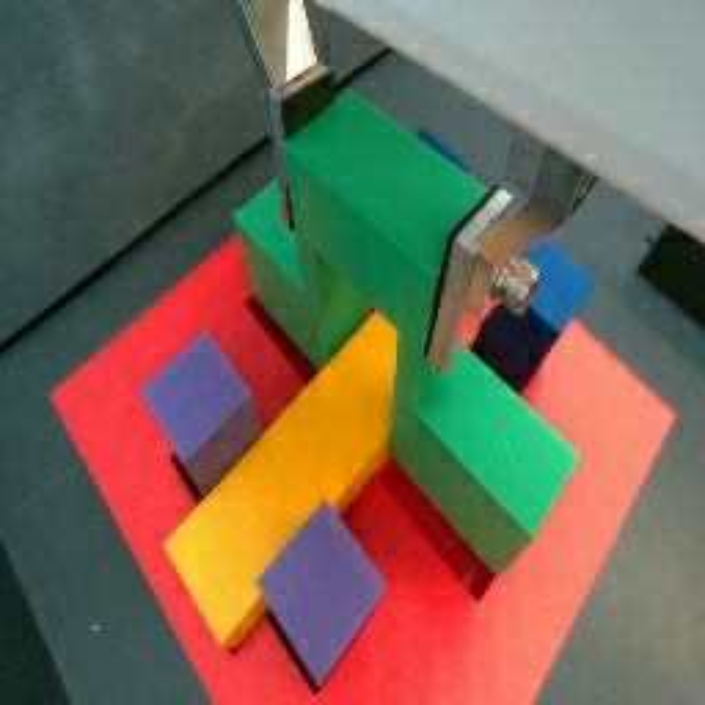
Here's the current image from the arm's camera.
Question: As seen in the photo, which lies farther from the camera: the spot at pixel column 45, row 527 or the spot at pixel column 141, row 147?
Answer: spot at pixel column 141, row 147

Question: How far is the spot at pixel column 637, row 422 from the spot at pixel column 147, row 285 in mm? Number only.
Answer: 314

Question: Ranking the spot at pixel column 150, row 604 and the spot at pixel column 147, row 285 by distance from the camera, which comes out farther?
Answer: spot at pixel column 147, row 285

Question: how far the spot at pixel column 444, row 329 from the spot at pixel column 408, row 447
Measure in mm. Number only.
Answer: 68

Question: Distance of the spot at pixel column 444, row 329 from the lens in mm? Number only.
Answer: 124

Question: what depth is the spot at pixel column 637, row 422 at
Measure in mm. Number only.
Answer: 222

Question: I want to know how far the spot at pixel column 408, row 447 is from the camera. Measure in mm. Number only.
Answer: 182

